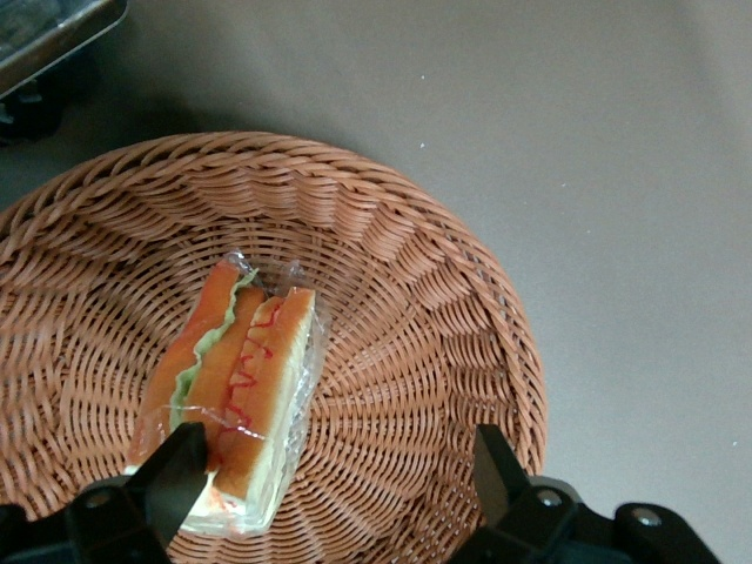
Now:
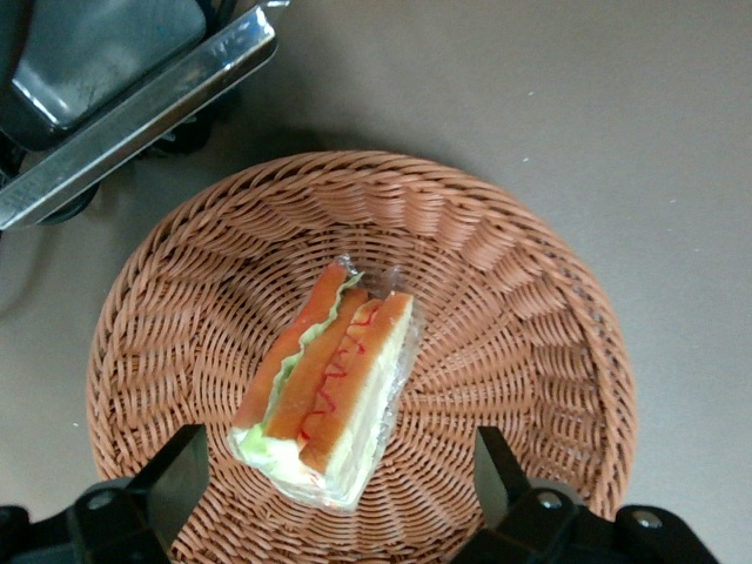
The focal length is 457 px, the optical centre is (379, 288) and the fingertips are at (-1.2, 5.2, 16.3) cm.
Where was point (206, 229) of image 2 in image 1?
[58, 227]
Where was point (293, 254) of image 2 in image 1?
[175, 254]
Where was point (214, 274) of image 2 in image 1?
[78, 281]
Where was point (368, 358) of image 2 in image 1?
[277, 362]
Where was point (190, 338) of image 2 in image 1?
[54, 360]
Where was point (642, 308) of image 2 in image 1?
[543, 292]
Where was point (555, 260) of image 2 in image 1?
[456, 244]
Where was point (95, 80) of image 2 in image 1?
out of view
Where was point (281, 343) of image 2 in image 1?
[172, 356]
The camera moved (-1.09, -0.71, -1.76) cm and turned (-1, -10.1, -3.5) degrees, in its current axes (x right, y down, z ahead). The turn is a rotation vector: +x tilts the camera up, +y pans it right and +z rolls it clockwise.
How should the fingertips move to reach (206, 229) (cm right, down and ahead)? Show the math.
Match in image 1: (58, 227)
Lens distortion: small
Corrected for the turn = (58, 227) rotated by (1, 10.1, 3.5) degrees = (169, 210)
Parallax in x = 169 − 206 = -37 px
Pixels from centre = 169 − 379 = -210 px
Depth = (focal length × move right − pixels from centre × move ahead) ÷ parallax = (457 × (-1.09) − (-210) × (-1.76)) ÷ (-37) = (-498.13 − 369.6) ÷ (-37) = -867.73 ÷ (-37) = 23.5 cm
Right of the camera = (x − centre x) × depth ÷ focal length = (206 − 379) × 23.5 ÷ 457 = -8.9 cm
Down from the camera = (y − centre y) × depth ÷ focal length = (229 − 288) × 23.5 ÷ 457 = -3.0 cm
From the fingertips = (right, down, depth) − fingertips = (-8.9, -3.0, 23.5) − (-1.2, 5.2, 16.3) = (-7.7, -8.2, 7.2) cm
Between the fingers? no
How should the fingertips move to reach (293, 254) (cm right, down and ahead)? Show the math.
Match in image 1: (175, 254)
Lens distortion: small
Corrected for the turn = (175, 254) rotated by (1, 10.1, 3.5) degrees = (268, 239)
Parallax in x = 268 − 293 = -25 px
Pixels from centre = 268 − 379 = -111 px
Depth = (focal length × move right − pixels from centre × move ahead) ÷ parallax = (457 × (-1.09) − (-111) × (-1.76)) ÷ (-25) = (-498.13 − 195.36) ÷ (-25) = -693.49 ÷ (-25) = 27.7 cm
Right of the camera = (x − centre x) × depth ÷ focal length = (293 − 379) × 27.7 ÷ 457 = -5.2 cm
Down from the camera = (y − centre y) × depth ÷ focal length = (254 − 288) × 27.7 ÷ 457 = -2.1 cm
From the fingertips = (right, down, depth) − fingertips = (-5.2, -2.1, 27.7) − (-1.2, 5.2, 16.3) = (-4.0, -7.3, 11.4) cm
Between the fingers? no
